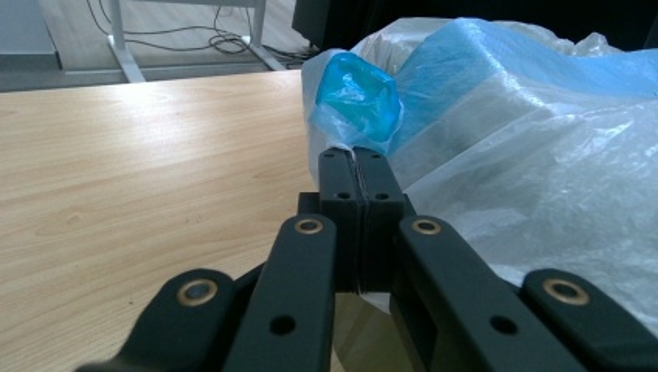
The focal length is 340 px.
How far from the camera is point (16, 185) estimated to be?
0.27 m

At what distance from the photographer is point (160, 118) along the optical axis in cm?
38.2

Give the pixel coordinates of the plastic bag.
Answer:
(526,155)

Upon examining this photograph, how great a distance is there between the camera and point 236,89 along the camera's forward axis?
474mm

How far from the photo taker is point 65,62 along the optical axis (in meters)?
1.46

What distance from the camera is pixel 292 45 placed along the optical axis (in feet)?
7.49

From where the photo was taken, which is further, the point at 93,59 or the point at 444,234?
the point at 93,59

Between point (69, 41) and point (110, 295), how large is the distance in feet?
6.24

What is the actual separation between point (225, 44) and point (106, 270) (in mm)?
2055

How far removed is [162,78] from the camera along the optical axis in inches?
62.06

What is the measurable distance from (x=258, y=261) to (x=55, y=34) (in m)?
1.98

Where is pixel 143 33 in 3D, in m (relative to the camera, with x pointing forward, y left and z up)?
(1.856, 1.029, 0.850)

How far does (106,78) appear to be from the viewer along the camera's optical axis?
1452mm

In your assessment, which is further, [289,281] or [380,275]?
[380,275]

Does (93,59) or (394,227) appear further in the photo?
(93,59)

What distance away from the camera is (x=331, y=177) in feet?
0.32

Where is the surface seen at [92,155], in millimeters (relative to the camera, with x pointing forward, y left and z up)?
(315, 223, 29)

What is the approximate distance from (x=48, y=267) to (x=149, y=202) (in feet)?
0.28
